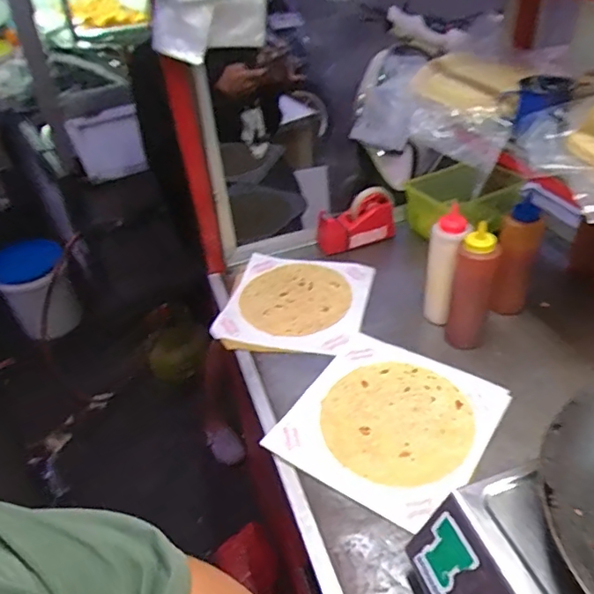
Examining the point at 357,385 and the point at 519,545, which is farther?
the point at 357,385

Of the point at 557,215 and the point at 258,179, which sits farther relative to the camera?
the point at 258,179

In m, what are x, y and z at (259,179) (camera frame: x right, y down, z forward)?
(-0.115, -0.361, 1.576)

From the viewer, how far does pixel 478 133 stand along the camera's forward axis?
777 mm

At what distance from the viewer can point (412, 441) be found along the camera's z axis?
68.7 cm

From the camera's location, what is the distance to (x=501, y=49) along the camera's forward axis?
103.0 centimetres

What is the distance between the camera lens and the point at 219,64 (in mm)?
1143

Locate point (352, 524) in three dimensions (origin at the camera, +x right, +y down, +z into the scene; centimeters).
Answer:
(6.7, 27.1, 61.1)

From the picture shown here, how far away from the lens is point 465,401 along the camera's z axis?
0.727m

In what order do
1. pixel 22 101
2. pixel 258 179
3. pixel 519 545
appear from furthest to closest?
pixel 22 101
pixel 258 179
pixel 519 545

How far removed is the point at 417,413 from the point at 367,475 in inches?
4.83

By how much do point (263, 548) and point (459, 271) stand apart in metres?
0.703

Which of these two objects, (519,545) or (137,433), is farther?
(137,433)

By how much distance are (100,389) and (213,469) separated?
638mm

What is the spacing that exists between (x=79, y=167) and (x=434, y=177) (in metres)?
1.246

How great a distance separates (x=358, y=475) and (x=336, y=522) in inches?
2.57

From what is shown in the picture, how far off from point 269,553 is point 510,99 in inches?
36.89

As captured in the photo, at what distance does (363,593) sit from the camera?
551 millimetres

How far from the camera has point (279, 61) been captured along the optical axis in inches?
49.81

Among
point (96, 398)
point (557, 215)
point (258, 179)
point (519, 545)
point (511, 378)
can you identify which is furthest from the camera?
point (96, 398)

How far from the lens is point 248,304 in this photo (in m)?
0.949

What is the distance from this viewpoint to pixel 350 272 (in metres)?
1.003

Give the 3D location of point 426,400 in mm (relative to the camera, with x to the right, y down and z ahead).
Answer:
(186, 149, 739)
